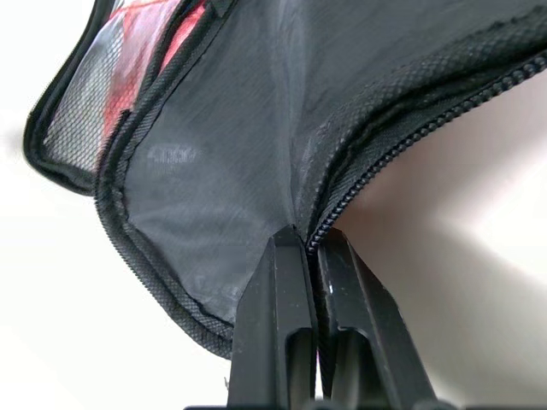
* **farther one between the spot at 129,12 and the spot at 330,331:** spot at 129,12
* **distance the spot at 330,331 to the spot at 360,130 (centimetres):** 4.1
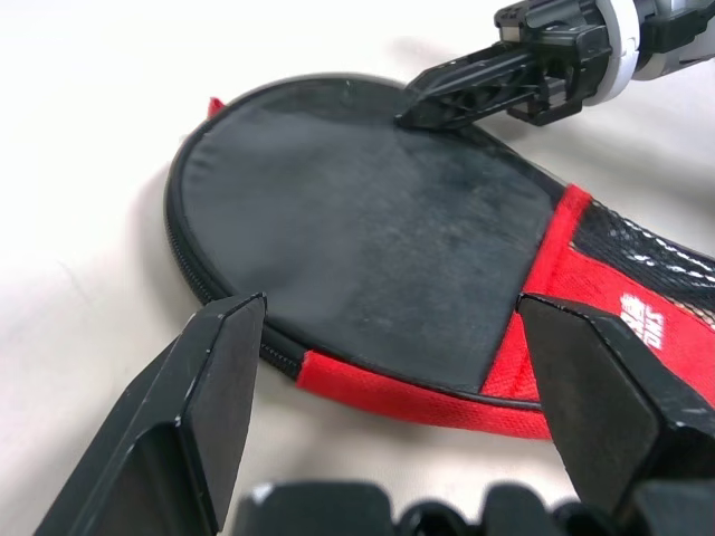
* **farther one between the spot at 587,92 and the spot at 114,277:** spot at 587,92
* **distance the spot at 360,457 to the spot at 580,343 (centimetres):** 9.1
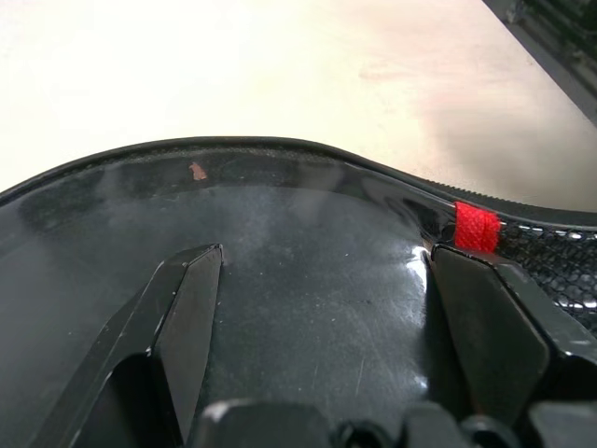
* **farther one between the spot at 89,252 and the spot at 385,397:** spot at 89,252
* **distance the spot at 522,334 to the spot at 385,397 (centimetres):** 3.8
